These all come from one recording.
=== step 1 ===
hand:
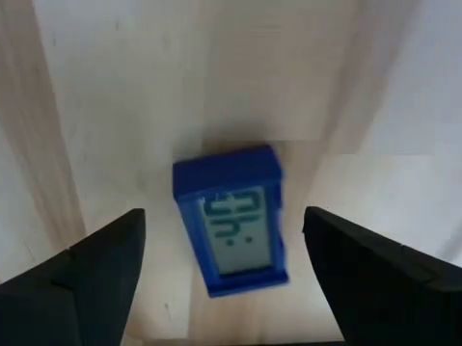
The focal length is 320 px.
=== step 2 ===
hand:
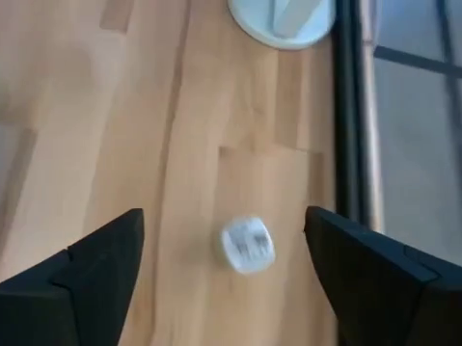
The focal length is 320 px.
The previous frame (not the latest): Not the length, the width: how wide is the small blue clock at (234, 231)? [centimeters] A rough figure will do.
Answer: 3
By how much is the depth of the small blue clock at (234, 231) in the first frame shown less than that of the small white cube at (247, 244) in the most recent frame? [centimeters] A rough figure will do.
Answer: 8
